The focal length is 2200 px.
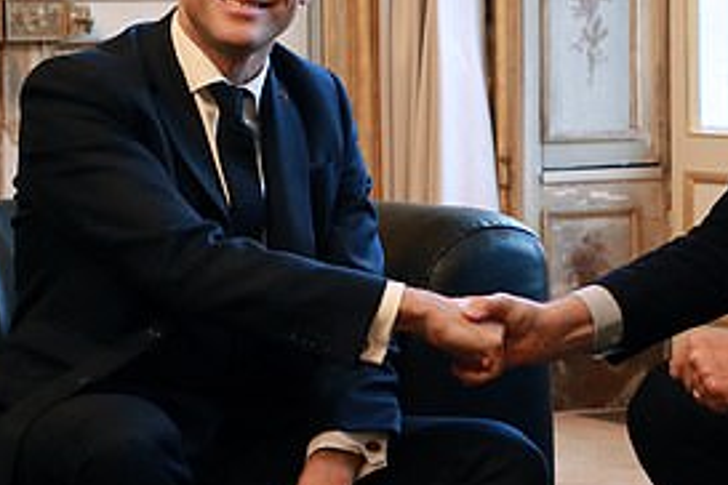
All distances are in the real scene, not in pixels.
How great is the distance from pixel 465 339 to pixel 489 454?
164mm

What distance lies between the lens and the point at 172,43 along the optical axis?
2576mm

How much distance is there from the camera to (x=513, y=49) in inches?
212

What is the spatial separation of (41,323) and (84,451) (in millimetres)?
252

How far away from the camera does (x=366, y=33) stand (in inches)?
218

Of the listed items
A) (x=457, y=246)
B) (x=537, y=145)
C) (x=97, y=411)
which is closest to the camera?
(x=97, y=411)

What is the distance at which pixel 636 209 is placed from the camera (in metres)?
5.51

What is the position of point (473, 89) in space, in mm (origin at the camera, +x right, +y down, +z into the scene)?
(269, -377, 5395)

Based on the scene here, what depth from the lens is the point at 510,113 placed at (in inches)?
213

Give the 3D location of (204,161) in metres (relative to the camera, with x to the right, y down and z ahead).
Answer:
(-0.18, -0.09, 2.56)

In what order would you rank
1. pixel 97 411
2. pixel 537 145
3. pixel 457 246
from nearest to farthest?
pixel 97 411, pixel 457 246, pixel 537 145

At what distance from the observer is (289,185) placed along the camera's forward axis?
2.58 m

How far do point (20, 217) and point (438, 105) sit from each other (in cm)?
282

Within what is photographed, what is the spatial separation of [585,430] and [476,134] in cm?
77

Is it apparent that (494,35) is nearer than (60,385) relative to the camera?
No

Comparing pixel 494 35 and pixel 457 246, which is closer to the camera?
pixel 457 246

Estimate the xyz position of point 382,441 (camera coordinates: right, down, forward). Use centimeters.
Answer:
(2, 22, 243)

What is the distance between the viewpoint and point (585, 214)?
17.8 ft

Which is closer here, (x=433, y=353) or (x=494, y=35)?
(x=433, y=353)

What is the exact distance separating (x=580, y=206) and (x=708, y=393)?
297cm

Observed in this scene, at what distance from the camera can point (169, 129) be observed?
8.31 feet

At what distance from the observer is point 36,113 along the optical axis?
252 centimetres

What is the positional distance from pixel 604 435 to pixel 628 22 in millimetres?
1053
